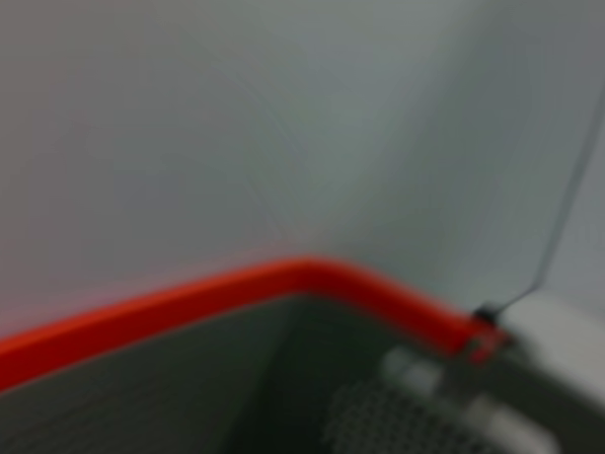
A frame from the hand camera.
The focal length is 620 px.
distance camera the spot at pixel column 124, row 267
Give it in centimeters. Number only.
32.6
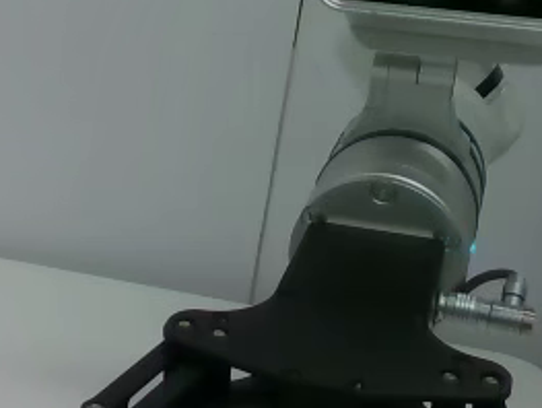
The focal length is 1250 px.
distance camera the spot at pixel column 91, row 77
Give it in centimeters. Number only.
84.9
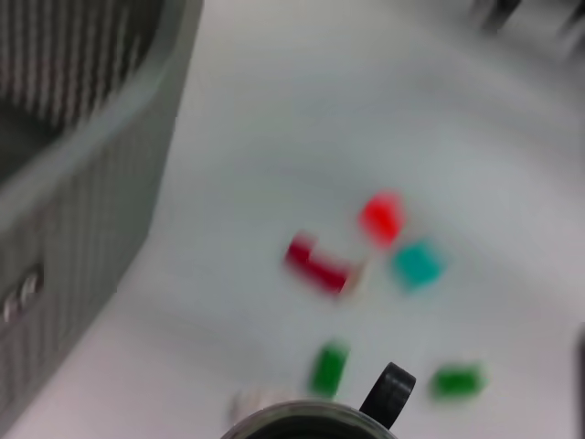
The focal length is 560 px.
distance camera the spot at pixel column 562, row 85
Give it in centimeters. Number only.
69.2
